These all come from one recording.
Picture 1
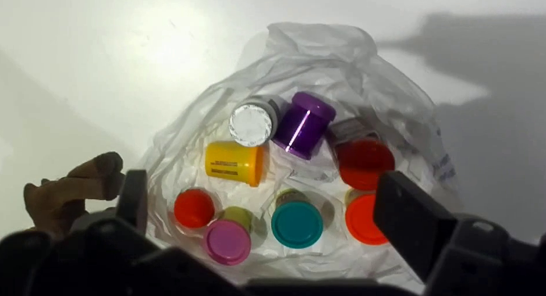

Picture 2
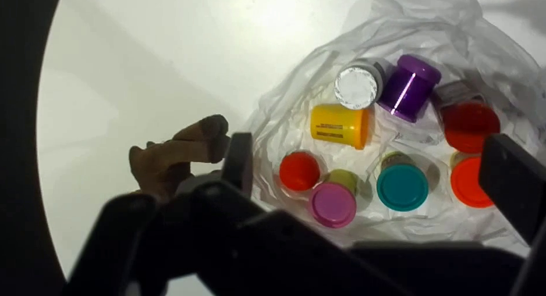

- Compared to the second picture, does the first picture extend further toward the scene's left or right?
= right
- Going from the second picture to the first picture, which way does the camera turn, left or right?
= right
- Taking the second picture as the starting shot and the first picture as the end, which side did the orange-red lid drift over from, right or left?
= right
